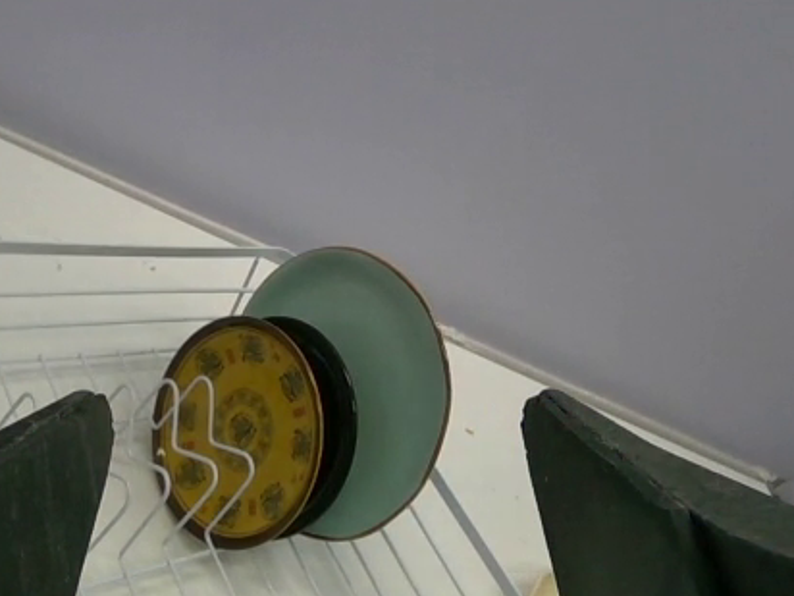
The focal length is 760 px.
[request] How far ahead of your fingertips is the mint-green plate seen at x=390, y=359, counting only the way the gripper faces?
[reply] 200 millimetres
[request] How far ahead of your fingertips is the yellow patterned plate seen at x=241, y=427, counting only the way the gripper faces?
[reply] 174 millimetres
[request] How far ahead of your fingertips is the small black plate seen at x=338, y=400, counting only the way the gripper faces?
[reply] 179 millimetres
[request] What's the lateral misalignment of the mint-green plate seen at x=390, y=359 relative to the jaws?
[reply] 34 millimetres to the right
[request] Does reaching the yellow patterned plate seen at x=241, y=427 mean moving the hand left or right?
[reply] left
